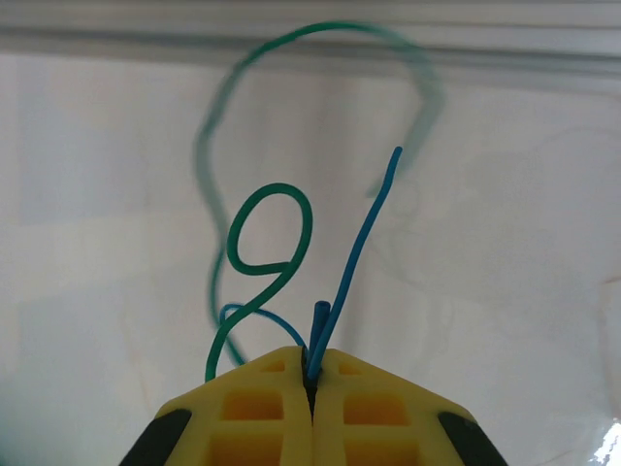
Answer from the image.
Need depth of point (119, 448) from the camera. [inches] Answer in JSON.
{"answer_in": 11.7}
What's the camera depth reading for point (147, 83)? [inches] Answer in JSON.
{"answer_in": 9.3}
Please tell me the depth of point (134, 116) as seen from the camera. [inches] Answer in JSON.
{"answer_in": 9.7}
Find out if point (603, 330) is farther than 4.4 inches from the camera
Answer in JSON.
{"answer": true}
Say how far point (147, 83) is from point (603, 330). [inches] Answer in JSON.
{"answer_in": 10.6}
